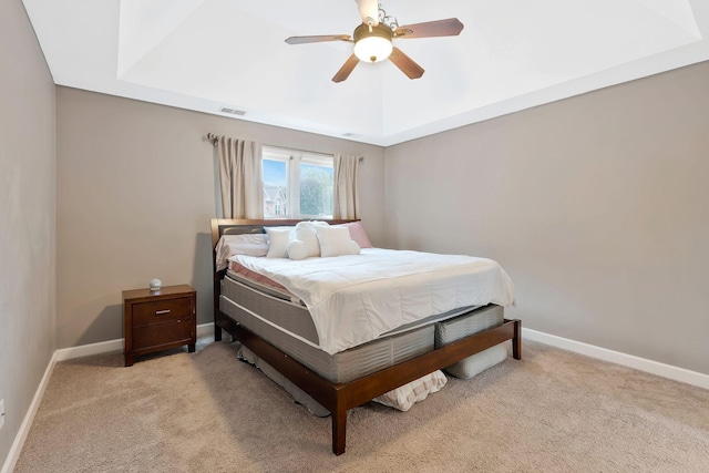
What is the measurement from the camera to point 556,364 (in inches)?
113

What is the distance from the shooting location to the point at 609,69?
266 cm

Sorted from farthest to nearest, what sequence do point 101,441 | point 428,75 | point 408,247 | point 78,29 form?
point 408,247 → point 428,75 → point 78,29 → point 101,441

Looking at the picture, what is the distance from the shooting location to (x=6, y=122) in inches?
63.0

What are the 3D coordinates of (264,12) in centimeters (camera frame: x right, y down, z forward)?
(-79, -196, 292)

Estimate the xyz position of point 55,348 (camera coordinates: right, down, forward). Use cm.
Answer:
(-260, 98, 290)

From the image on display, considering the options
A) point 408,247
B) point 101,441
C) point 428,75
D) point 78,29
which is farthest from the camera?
point 408,247

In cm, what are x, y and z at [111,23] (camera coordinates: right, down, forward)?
(-162, -141, 221)

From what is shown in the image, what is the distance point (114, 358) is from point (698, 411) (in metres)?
4.48

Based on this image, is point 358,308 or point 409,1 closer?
point 358,308

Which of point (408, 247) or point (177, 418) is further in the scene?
point (408, 247)

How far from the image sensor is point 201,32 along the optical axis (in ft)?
9.52

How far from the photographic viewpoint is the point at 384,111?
14.3ft

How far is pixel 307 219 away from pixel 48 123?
8.55 feet

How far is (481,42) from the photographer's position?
3.04m

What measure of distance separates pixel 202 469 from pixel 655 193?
3699 millimetres

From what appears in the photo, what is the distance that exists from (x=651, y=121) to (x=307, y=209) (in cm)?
362

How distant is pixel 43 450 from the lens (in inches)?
68.9

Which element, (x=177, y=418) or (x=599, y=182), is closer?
(x=177, y=418)

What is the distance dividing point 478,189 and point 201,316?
137 inches

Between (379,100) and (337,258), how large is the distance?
90.1 inches

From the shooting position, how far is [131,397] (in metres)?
2.32

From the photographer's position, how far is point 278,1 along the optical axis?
2.76 meters
